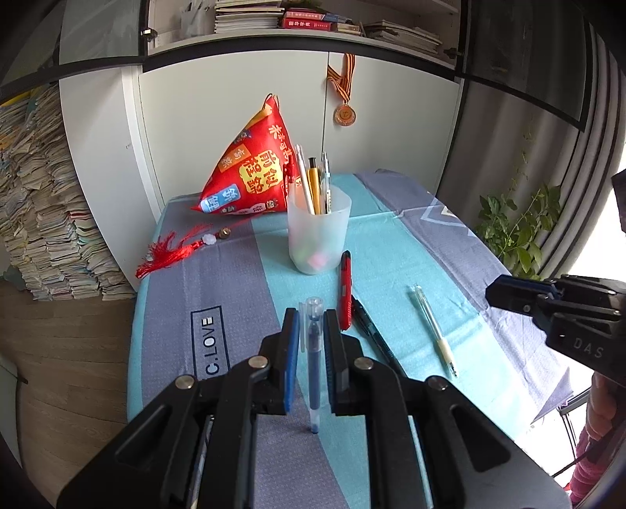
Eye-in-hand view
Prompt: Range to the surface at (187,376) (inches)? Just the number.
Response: 2.6

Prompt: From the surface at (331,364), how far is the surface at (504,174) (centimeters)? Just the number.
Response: 90.3

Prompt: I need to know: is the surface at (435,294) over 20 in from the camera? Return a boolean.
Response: false

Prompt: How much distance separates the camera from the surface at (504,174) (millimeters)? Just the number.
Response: 610

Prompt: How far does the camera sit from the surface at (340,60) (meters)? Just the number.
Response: 0.499

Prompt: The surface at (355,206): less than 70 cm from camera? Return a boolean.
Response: true

